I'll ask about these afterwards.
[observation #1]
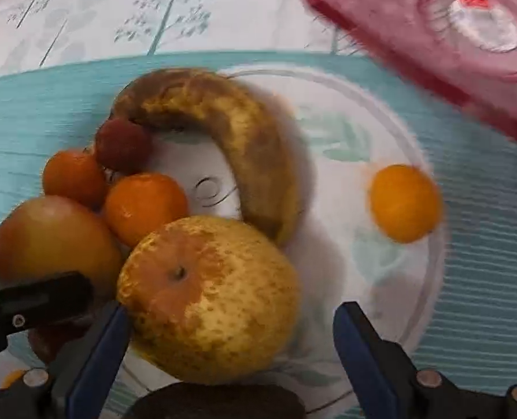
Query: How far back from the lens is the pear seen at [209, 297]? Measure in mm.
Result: 111 millimeters
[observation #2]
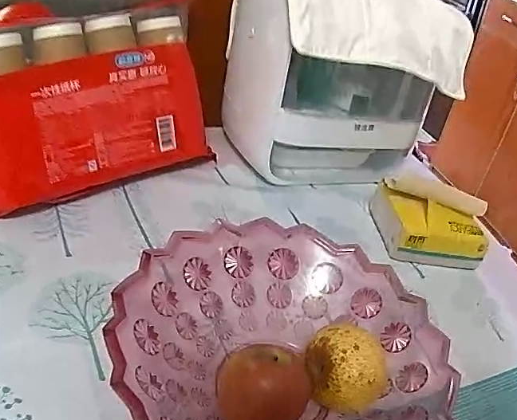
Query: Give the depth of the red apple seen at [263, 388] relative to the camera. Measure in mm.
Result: 326 millimeters
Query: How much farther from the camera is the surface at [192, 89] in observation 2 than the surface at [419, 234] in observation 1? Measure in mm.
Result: 464 millimeters
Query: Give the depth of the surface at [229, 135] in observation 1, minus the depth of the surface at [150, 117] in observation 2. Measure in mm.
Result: -401 millimeters
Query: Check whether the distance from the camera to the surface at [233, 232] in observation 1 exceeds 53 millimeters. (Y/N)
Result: Y
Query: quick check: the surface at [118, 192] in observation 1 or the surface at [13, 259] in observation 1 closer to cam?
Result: the surface at [13, 259] in observation 1
